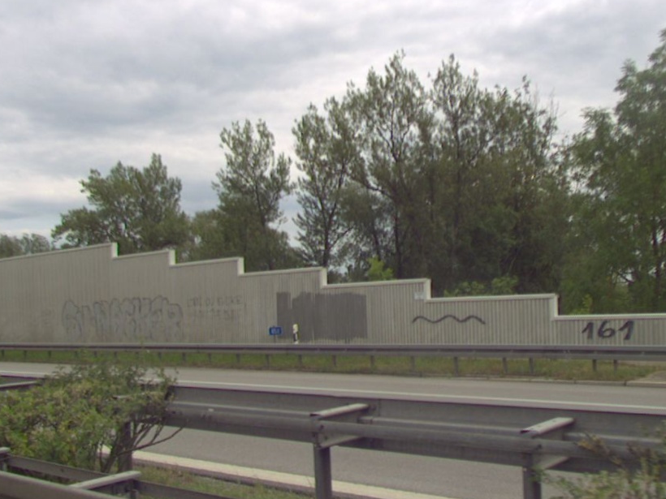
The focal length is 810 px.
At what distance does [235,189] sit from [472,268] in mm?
22611

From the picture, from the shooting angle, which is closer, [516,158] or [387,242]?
[387,242]

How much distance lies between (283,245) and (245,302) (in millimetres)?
37291

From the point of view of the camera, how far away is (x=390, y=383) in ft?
59.2

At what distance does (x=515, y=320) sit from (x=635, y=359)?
4619 millimetres

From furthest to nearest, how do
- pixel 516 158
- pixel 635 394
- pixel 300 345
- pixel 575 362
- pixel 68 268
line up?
1. pixel 516 158
2. pixel 68 268
3. pixel 300 345
4. pixel 575 362
5. pixel 635 394

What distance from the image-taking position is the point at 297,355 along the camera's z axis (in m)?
22.6

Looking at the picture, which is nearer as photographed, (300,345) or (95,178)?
(300,345)

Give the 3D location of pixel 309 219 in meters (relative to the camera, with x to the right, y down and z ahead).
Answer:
(-1.74, -2.11, 59.48)

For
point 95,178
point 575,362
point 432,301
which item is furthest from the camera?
point 95,178

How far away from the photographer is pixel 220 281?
2772 centimetres

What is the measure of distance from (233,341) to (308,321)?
350 centimetres

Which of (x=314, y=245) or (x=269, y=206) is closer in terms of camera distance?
(x=314, y=245)

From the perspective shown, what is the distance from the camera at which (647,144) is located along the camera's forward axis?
24.5 m

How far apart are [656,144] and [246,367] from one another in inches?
609

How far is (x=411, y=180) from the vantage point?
50.4m

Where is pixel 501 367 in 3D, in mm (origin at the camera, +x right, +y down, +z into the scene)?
(4078, 2794, 19445)

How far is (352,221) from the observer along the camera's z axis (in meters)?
54.8

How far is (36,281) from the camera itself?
35.9 metres

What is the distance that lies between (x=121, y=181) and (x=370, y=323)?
58.1 meters

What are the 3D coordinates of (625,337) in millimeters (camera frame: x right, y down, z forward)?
(6850, 2018, 18909)

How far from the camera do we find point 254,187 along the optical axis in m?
65.6

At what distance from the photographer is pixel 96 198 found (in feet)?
260
